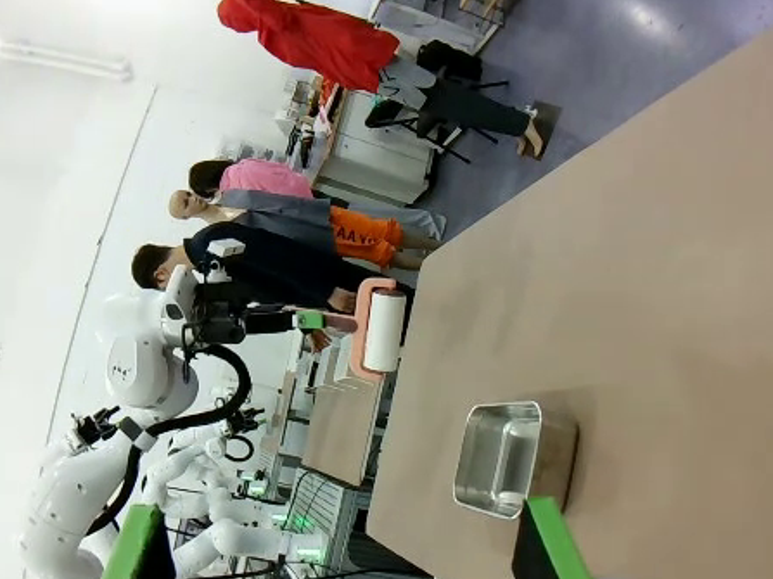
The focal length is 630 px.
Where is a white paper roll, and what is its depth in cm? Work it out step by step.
Pixel: (388, 308)
Opposite edges: (378, 371), (389, 294)
Size in pixels = √((389 − 378)² + (371 − 294)²) = 78 px
Real size ≈ 10.0 cm
Depth = focal length × real size / size in pixels = 630 × 10.0 / 78 = 80.8 cm
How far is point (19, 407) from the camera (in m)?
4.747
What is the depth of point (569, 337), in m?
0.702
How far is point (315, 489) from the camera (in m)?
2.520
